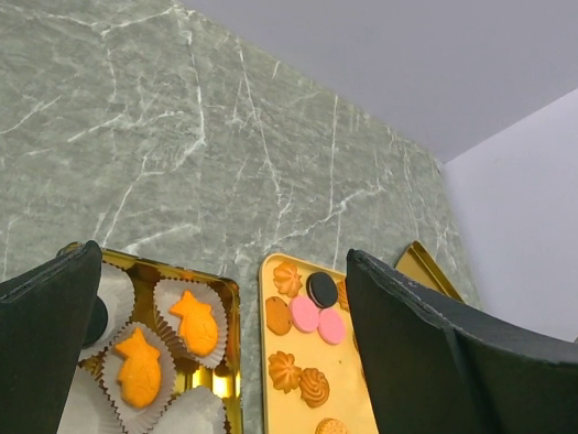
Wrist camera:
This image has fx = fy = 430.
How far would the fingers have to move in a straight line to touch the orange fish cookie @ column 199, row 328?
280mm.
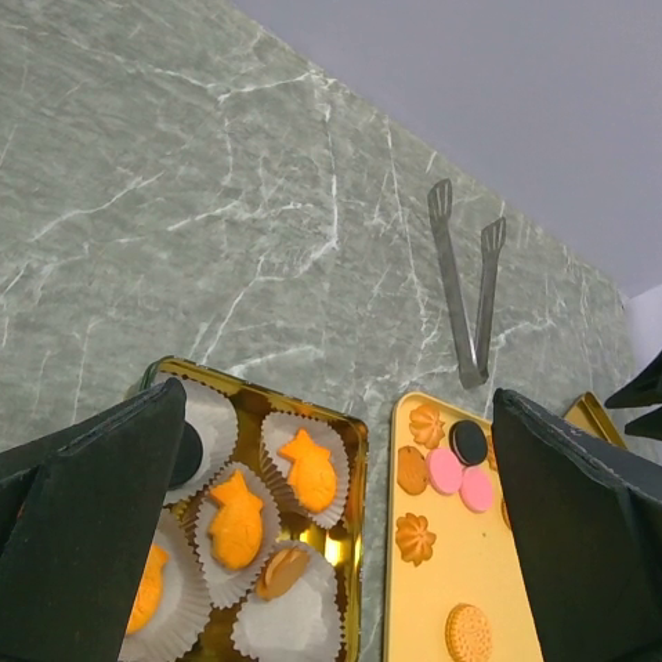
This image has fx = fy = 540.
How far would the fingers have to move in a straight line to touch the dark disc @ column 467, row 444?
425mm.
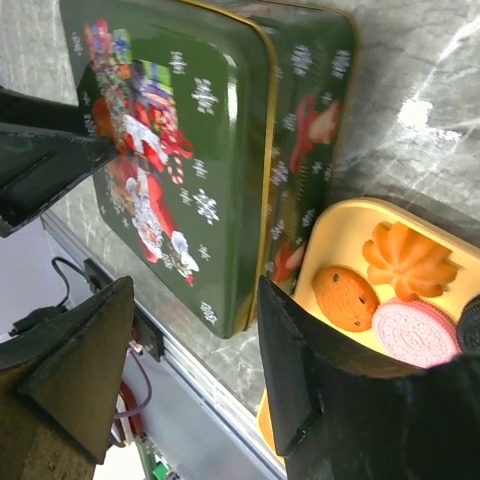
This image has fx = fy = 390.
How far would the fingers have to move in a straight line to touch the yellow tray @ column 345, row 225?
101mm.
